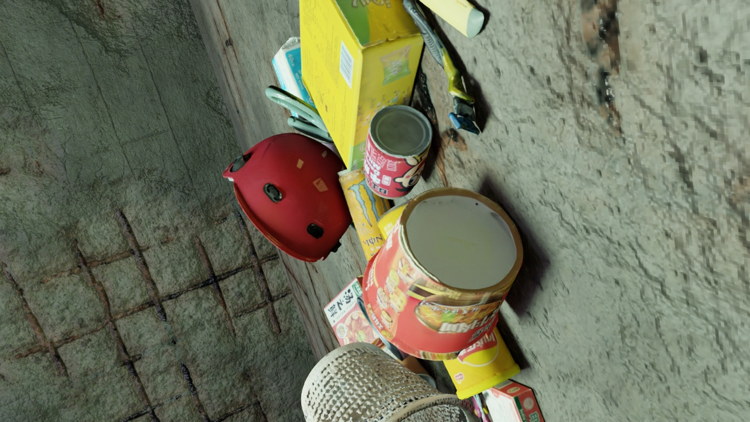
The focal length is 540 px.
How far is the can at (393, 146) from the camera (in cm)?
58.4
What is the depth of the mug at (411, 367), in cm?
92.3
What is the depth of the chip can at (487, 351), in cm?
58.9
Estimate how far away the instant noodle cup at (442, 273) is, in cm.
49.1
